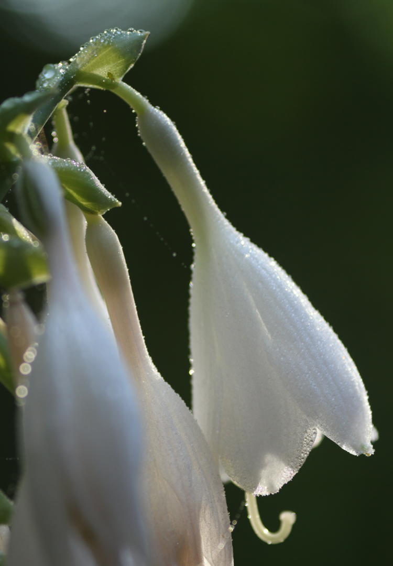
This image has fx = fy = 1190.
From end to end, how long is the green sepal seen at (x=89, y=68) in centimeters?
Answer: 1.6
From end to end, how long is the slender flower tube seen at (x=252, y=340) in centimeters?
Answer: 4.4
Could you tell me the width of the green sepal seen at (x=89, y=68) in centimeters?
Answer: 0.5
